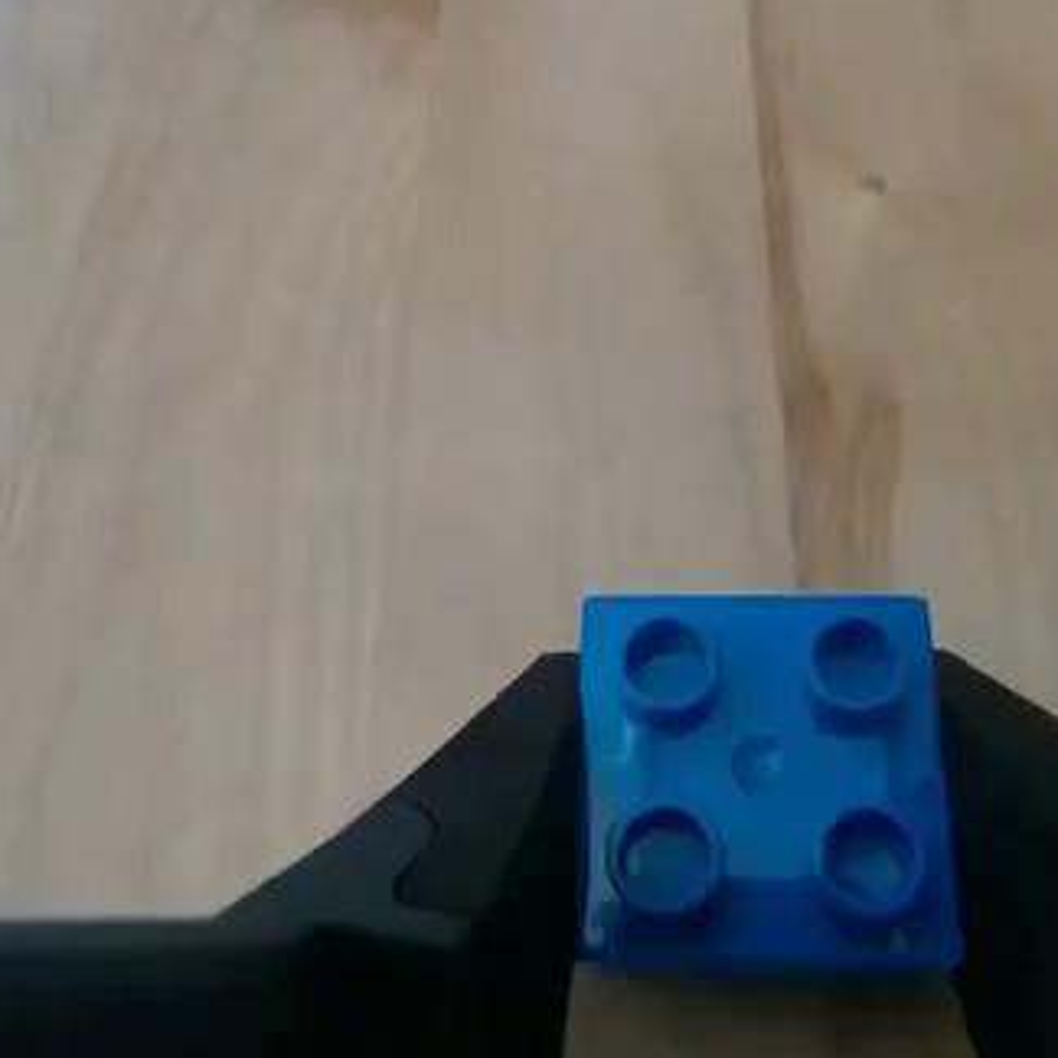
For the small blue studded plastic brick, the width is 0.029 metres.
The estimated depth of the small blue studded plastic brick from the camera is 0.087 metres.
